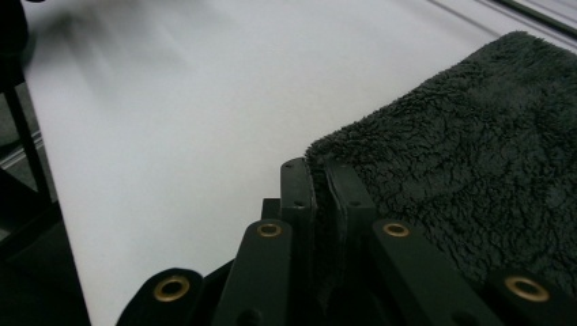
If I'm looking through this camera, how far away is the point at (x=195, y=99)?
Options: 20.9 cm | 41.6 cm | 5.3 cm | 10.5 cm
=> 20.9 cm
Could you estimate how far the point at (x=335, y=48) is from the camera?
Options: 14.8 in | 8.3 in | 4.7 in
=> 8.3 in
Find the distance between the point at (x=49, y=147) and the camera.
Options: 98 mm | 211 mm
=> 211 mm
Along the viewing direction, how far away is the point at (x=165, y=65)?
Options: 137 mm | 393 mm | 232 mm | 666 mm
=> 232 mm
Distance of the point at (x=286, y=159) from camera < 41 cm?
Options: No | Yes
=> Yes
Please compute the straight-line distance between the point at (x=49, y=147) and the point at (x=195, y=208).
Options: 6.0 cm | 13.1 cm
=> 13.1 cm
